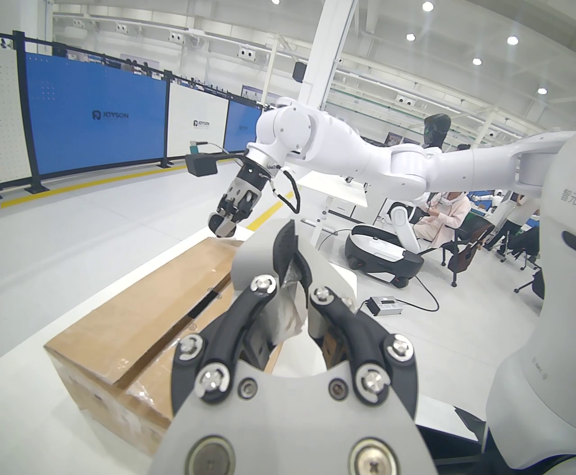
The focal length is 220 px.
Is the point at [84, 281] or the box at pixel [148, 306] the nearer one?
box at pixel [148, 306]
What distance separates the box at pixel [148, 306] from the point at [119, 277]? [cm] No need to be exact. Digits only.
125
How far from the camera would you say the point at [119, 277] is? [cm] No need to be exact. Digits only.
120
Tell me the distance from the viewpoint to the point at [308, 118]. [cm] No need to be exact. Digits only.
39
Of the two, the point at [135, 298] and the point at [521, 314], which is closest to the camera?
point at [135, 298]
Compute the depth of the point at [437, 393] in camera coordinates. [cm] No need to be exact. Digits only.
123
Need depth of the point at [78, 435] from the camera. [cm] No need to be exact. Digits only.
26
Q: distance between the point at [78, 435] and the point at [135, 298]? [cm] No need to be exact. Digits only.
21
